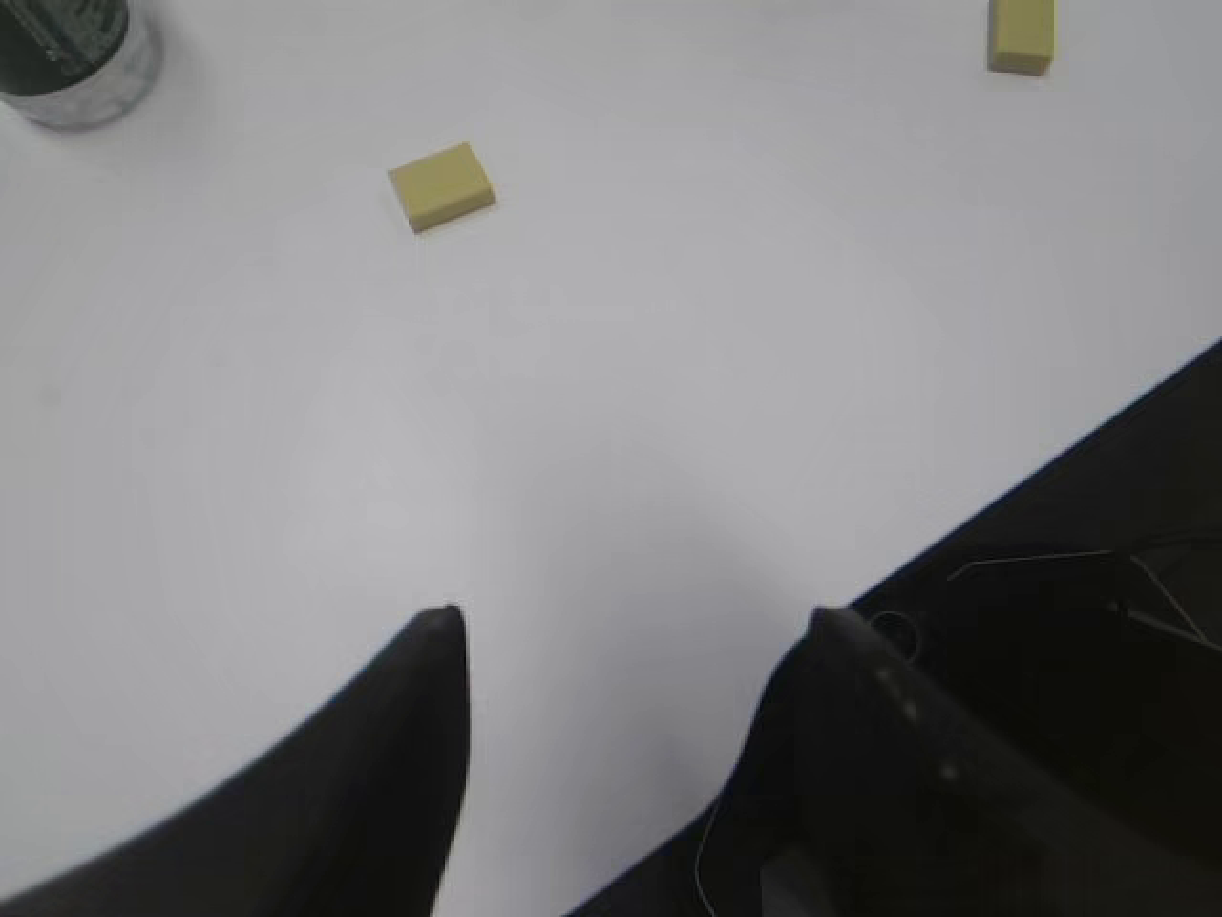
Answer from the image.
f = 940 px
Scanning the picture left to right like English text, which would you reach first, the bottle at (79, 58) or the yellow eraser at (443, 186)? The bottle.
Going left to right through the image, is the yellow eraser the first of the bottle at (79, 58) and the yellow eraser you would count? No.
